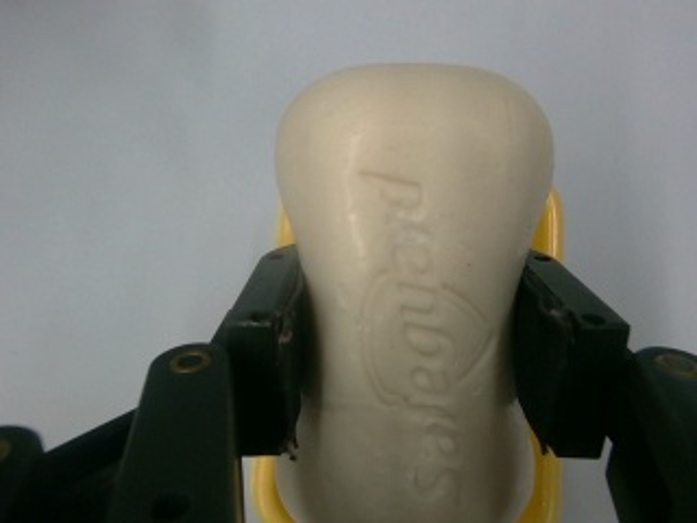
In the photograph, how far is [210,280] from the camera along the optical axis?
0.186 m

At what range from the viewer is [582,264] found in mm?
189

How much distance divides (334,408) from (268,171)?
0.136m

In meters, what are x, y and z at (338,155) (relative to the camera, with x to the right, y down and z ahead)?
(-0.001, -0.015, 0.069)

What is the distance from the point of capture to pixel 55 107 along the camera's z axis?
0.195 meters

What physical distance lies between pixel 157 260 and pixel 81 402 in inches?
2.35

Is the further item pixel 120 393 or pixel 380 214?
pixel 120 393

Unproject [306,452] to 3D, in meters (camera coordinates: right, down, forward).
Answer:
(-0.007, 0.033, 0.081)

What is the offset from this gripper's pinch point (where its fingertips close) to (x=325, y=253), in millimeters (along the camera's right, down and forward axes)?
(-14, -8, -40)

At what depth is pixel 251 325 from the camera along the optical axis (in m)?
0.067

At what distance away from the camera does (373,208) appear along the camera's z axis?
67 mm

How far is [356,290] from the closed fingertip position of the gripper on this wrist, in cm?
4.4

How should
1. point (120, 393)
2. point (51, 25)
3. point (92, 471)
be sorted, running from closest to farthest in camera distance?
point (92, 471) → point (120, 393) → point (51, 25)

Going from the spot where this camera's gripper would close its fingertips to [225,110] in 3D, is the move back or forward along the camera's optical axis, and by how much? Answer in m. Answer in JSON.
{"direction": "forward", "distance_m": 0.084}

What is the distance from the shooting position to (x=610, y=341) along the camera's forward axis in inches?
2.60

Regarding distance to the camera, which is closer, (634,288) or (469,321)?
(469,321)

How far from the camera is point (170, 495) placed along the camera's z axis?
4.6 centimetres

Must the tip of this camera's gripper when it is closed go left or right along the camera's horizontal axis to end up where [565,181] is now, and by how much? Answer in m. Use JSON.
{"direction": "right", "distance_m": 0.079}

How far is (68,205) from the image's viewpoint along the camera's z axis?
0.622ft

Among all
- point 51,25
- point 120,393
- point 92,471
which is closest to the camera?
point 92,471

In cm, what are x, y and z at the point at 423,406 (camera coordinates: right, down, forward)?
(1.1, 2.1, 7.0)

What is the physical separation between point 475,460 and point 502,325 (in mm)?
21

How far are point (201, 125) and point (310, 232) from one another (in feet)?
0.466

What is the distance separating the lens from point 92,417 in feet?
0.584

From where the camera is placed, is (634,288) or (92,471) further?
(634,288)
